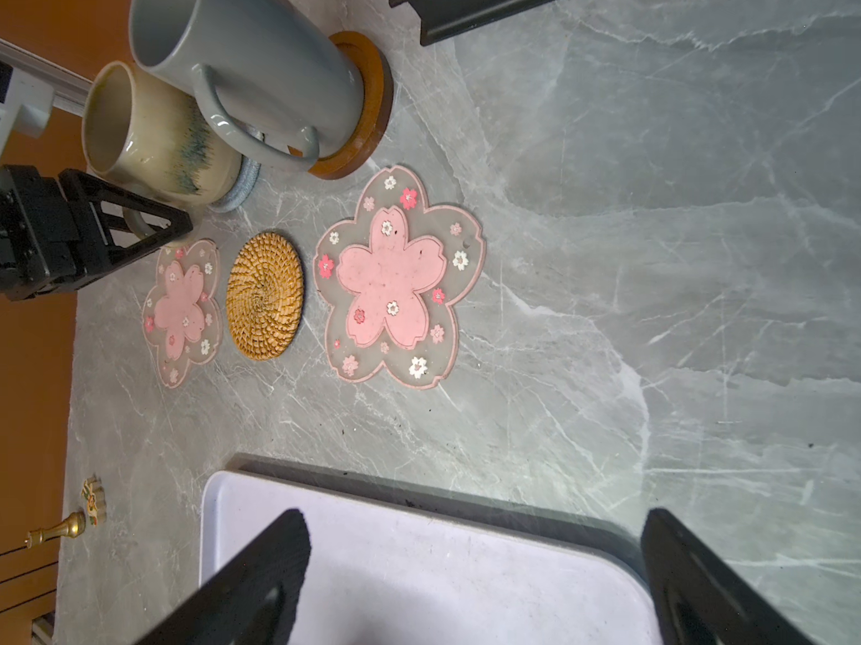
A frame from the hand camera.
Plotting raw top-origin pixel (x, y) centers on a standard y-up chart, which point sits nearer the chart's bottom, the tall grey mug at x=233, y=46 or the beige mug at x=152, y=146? The tall grey mug.
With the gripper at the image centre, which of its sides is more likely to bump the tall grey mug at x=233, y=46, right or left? Left.
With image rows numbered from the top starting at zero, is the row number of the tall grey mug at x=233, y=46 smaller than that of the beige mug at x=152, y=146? Yes.
